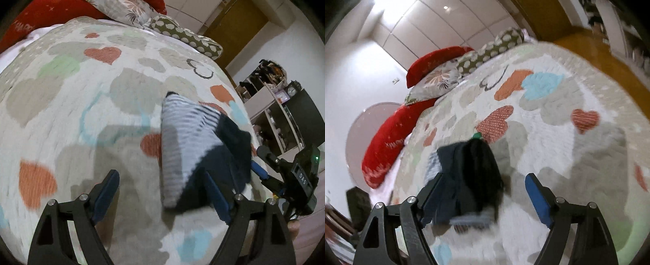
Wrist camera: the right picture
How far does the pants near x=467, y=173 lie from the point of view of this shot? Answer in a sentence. It's 148 millimetres away.
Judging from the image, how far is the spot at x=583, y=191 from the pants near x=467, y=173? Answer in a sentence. It's about 137 millimetres.
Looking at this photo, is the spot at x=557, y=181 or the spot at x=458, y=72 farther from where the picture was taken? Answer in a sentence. The farther one is the spot at x=458, y=72.
